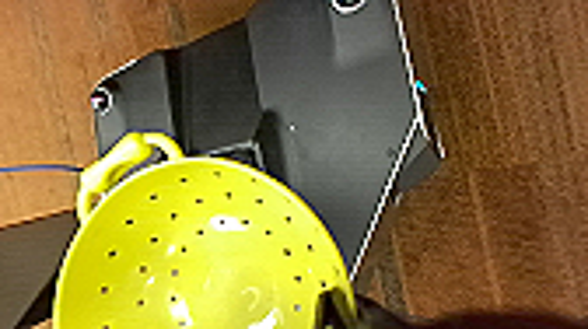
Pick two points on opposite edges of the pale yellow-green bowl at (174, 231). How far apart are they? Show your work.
True size ≈ 10.1 cm
Edge pixels: (78, 231), (327, 231)
Apparent size = 327 - 78 = 249 px
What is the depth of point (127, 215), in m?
0.13
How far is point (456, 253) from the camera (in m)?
0.66
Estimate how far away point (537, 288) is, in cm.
61.5
